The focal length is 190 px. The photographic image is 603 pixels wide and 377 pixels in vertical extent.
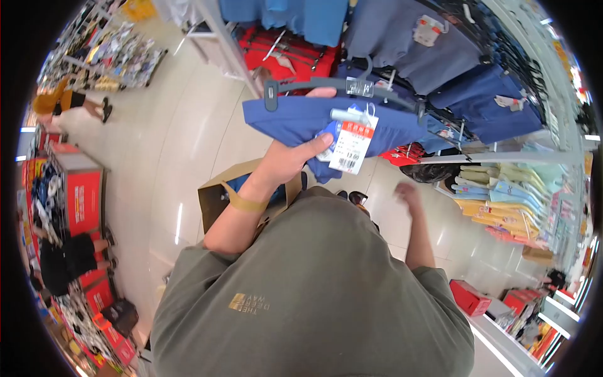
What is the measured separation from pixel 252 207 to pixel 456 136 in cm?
79.3

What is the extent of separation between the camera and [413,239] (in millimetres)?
476

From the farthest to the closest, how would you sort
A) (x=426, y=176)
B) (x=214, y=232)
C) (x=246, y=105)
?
(x=426, y=176), (x=214, y=232), (x=246, y=105)

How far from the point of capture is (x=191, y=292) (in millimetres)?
183

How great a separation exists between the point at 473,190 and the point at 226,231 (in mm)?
1184

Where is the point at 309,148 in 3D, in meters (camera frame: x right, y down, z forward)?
(-0.002, -0.060, 0.256)

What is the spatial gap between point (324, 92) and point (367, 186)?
4.553 feet

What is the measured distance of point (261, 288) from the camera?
0.610 ft

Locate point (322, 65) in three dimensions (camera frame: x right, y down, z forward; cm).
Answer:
(3.6, -43.2, 55.0)

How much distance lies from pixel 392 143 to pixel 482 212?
1114 millimetres

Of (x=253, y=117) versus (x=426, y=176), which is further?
(x=426, y=176)

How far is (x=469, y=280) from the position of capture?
5.498ft

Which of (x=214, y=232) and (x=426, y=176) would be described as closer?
(x=214, y=232)

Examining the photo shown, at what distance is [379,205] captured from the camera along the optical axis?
157.6cm

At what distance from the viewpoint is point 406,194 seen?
561 mm

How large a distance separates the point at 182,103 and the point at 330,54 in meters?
1.336

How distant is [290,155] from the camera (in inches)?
10.07

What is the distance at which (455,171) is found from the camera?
1023 millimetres

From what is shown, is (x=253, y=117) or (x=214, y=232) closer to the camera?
(x=253, y=117)

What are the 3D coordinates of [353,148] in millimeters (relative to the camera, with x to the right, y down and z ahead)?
(59, -63, 265)

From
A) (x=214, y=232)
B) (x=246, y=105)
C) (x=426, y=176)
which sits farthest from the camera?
(x=426, y=176)

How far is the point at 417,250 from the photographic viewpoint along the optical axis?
1.466ft

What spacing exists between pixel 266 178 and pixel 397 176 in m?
1.404
